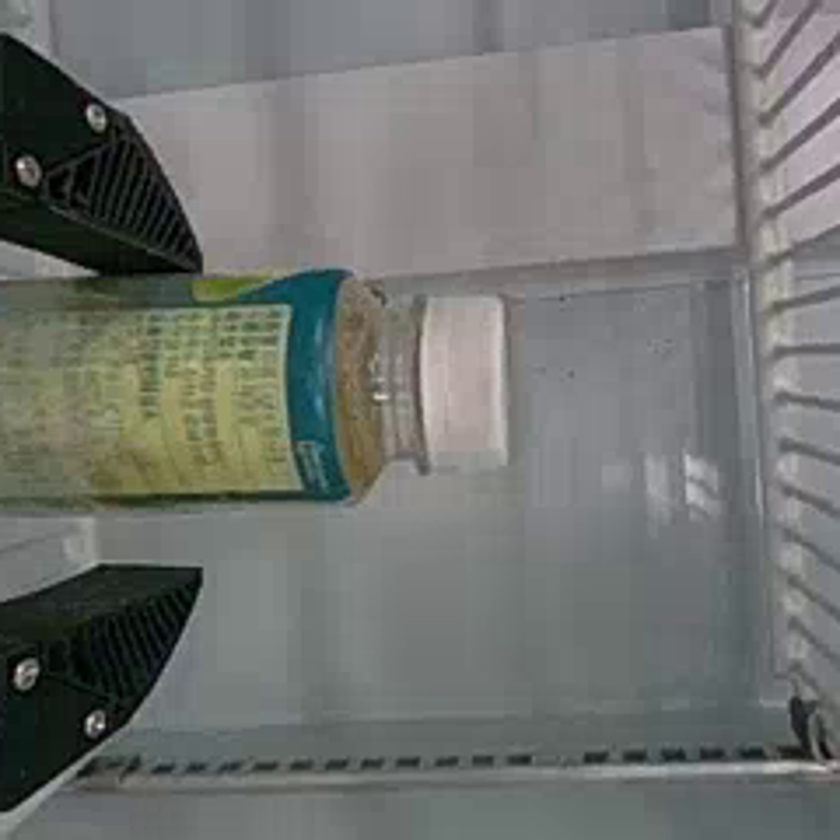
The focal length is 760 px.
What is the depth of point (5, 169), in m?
0.13
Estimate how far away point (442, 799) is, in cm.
27.0
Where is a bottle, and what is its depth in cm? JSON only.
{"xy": [99, 393], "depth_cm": 15.7}
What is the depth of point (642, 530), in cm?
30.6
